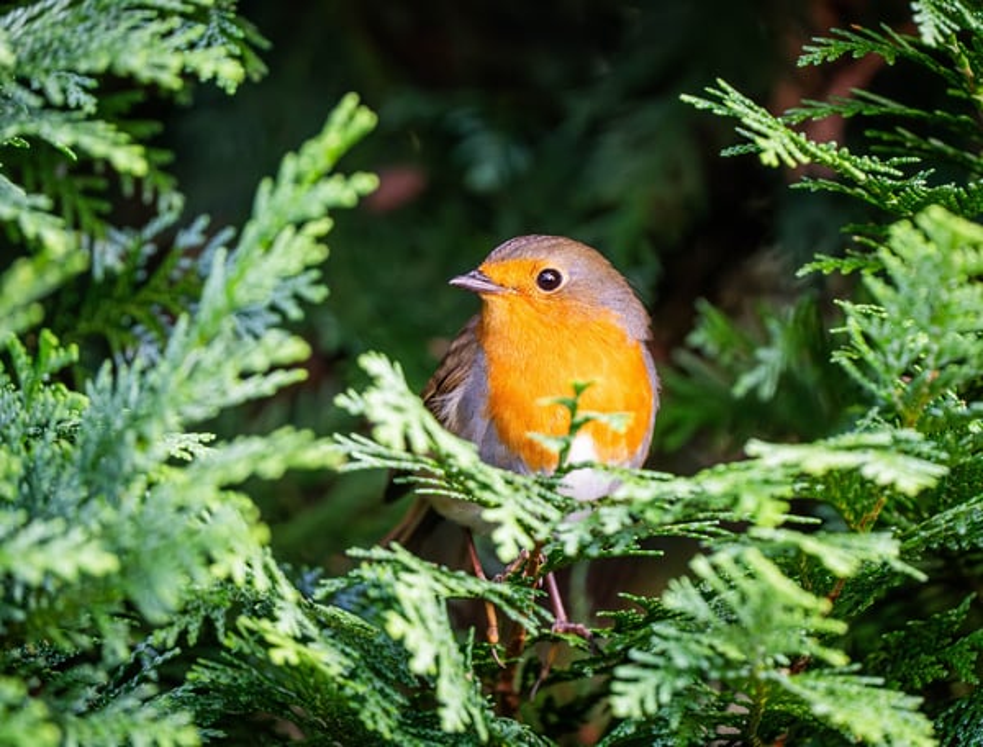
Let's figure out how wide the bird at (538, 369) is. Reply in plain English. The breadth of the bird at (538, 369) is about 5.3 centimeters.
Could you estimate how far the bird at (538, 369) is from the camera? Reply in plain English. The range from the camera to the bird at (538, 369) is 41.6 centimeters.
